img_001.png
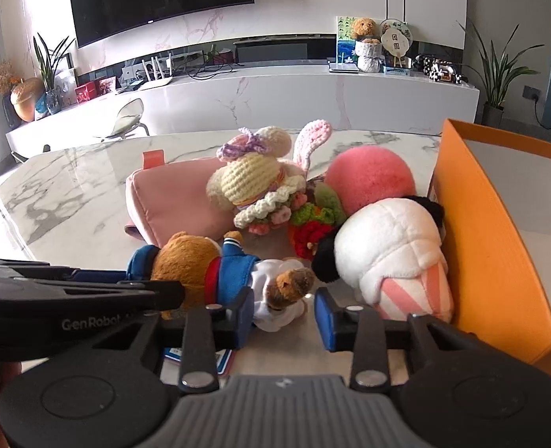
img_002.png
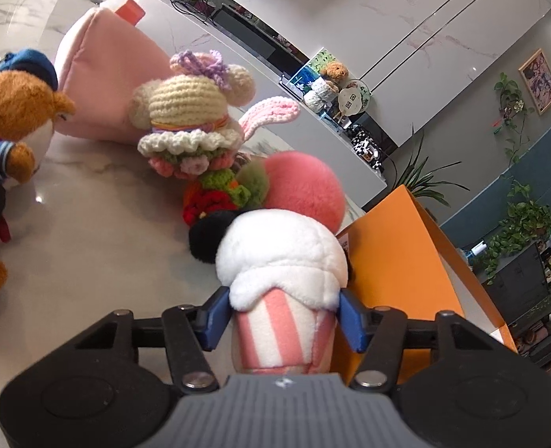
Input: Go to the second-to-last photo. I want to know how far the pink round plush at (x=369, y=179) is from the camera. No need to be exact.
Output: 0.22 metres
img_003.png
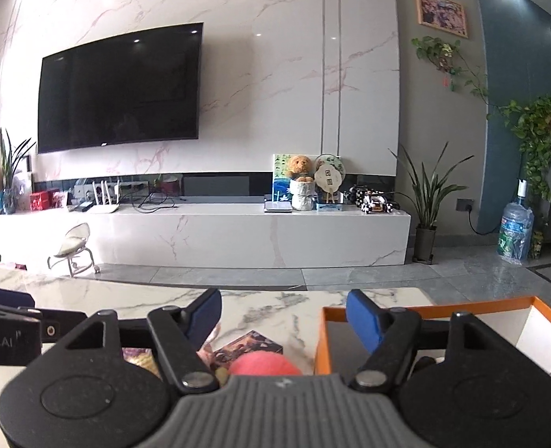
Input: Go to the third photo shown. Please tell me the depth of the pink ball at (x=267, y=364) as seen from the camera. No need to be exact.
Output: 0.25 metres
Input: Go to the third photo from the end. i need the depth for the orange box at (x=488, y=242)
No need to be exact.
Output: 0.13 metres
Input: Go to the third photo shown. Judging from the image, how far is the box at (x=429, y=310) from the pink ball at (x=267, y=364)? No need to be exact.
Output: 0.17 metres
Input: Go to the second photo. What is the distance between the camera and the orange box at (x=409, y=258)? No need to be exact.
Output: 0.17 metres
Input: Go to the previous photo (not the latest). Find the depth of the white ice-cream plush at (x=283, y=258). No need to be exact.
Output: 0.13 metres
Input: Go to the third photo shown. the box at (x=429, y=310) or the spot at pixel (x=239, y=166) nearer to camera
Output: The box at (x=429, y=310)
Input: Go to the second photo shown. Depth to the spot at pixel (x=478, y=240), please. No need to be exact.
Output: 2.07 metres
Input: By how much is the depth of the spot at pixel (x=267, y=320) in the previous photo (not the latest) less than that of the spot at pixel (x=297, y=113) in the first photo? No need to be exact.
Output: 1.31 metres
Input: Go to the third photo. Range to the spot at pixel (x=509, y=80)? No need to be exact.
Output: 1.54 metres
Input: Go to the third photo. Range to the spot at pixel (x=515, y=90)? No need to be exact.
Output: 1.56 metres
